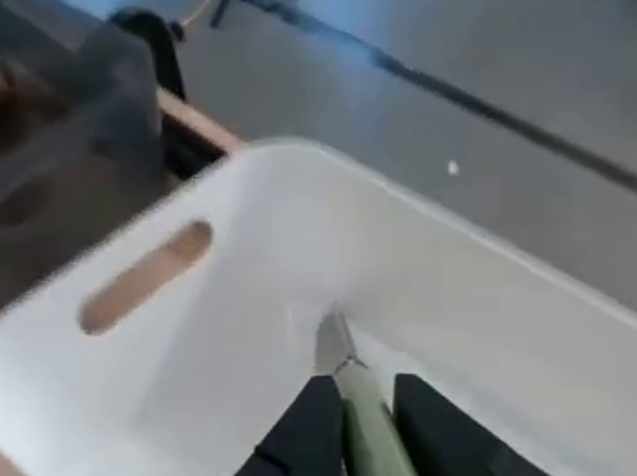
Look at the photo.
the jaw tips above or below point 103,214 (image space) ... below
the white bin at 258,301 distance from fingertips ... 14 centimeters
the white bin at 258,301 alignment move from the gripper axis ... left 3 centimeters, down 3 centimeters
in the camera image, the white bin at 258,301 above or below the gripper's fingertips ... above
